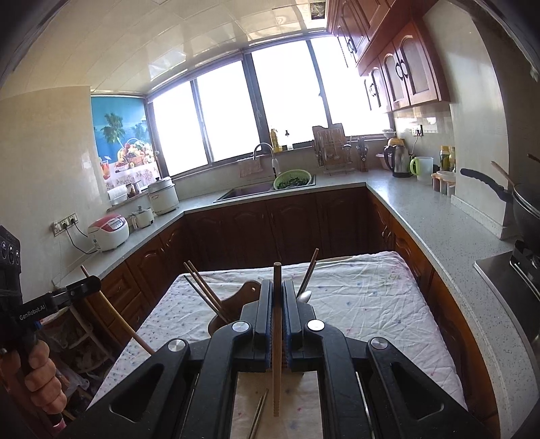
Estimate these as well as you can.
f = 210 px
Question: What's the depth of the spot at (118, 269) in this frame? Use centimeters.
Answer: 96 cm.

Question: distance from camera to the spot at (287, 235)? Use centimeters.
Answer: 156 cm.

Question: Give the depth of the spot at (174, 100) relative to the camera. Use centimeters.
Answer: 193 cm.

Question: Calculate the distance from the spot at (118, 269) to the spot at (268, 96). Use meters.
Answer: 2.01 m.

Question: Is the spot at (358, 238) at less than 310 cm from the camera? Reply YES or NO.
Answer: YES.

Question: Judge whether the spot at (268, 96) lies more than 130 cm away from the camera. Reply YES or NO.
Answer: YES.

